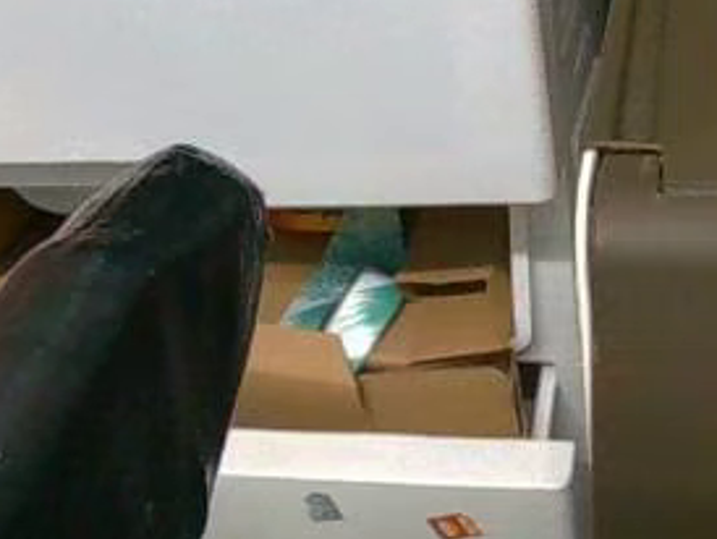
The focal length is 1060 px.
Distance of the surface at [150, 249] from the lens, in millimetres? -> Roughly 78 mm
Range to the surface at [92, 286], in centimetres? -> Roughly 7.2 cm
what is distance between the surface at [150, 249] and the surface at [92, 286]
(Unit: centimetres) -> Roughly 0.6 cm
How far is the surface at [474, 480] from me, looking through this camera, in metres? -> Roughly 0.488 m
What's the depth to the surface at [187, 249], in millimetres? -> Roughly 81 mm
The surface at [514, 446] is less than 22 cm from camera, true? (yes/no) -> No
